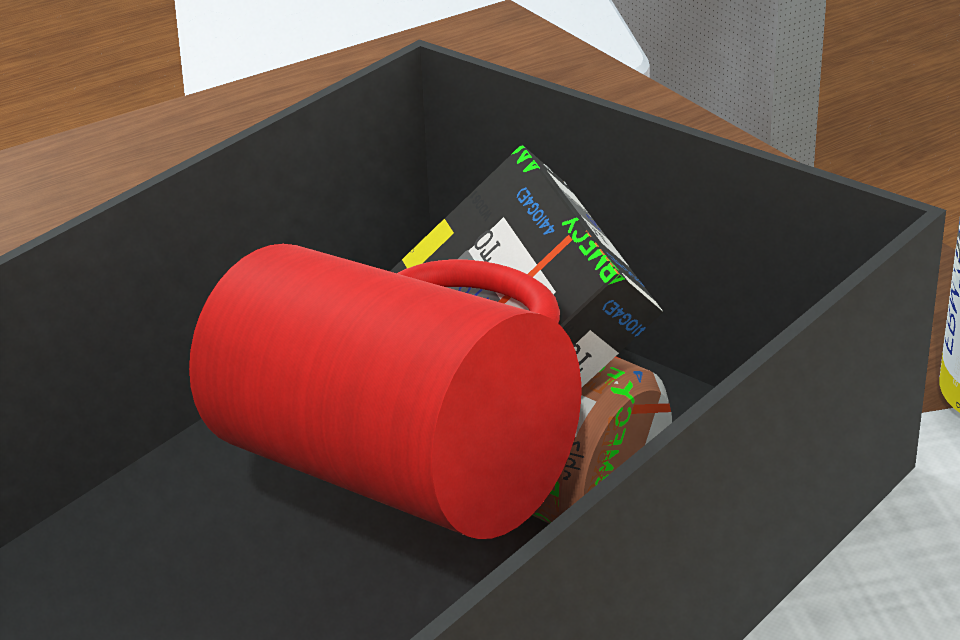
the mug located at x=393, y=381 distance to camera:
56.1 cm
the surface at x=141, y=150 distance to camera:
100.1 cm
the surface at x=432, y=138 distance to camera:
83.6 cm
the surface at x=531, y=238 distance to camera:
66.2 cm
the surface at x=925, y=636 distance to camera:
66.0 cm
the surface at x=278, y=118 distance to camera:
75.8 cm
the mug located at x=393, y=381 to the surface at x=141, y=150 dist:
48.1 cm
